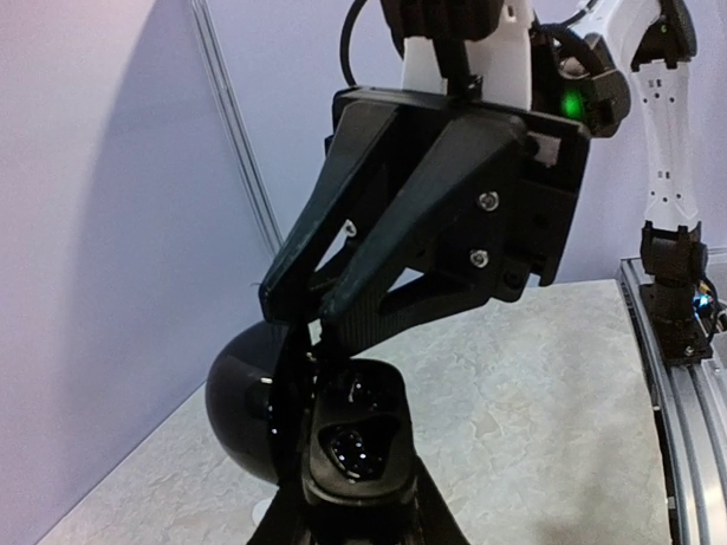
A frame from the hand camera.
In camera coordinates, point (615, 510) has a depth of 26.1 cm.
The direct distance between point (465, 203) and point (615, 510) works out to 33.6 cm.
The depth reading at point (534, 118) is 11.9 cm.
